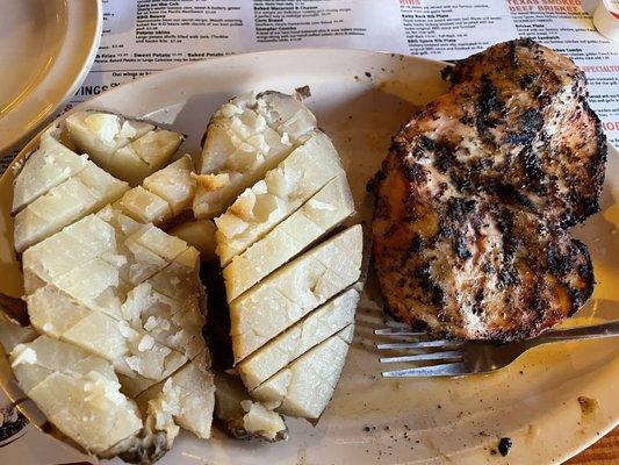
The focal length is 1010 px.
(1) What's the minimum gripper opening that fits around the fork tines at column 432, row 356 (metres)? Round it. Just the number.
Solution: 0.02
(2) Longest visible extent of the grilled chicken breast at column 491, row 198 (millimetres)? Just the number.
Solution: 144
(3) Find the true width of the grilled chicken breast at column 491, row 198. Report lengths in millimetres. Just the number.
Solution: 99
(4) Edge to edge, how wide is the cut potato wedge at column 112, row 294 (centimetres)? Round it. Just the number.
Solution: 9
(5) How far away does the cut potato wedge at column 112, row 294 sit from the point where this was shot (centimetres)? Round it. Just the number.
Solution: 44
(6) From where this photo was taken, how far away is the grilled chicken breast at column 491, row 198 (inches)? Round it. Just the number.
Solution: 19
